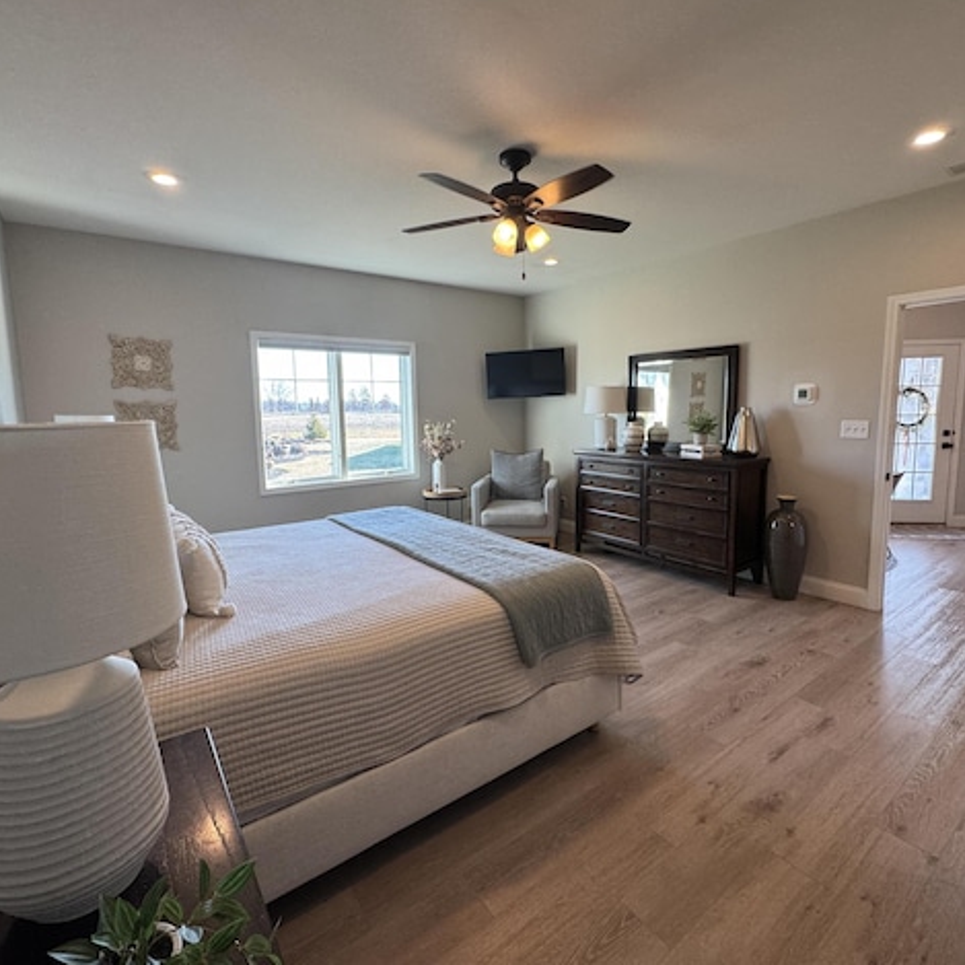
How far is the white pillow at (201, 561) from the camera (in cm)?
170.3
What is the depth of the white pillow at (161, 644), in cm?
135.5
